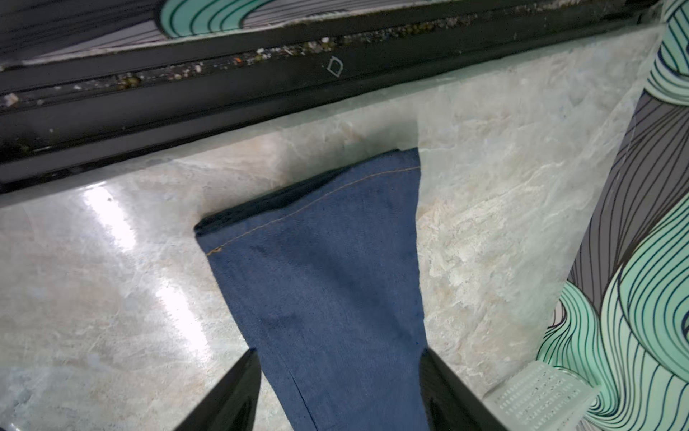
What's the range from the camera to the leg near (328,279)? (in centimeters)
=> about 20 centimeters
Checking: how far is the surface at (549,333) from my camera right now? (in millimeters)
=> about 572 millimeters
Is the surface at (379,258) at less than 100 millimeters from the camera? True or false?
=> false
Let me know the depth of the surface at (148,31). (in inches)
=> about 5 inches
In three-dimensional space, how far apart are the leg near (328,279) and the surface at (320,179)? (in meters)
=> about 0.08 meters
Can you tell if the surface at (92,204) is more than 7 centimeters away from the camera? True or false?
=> true
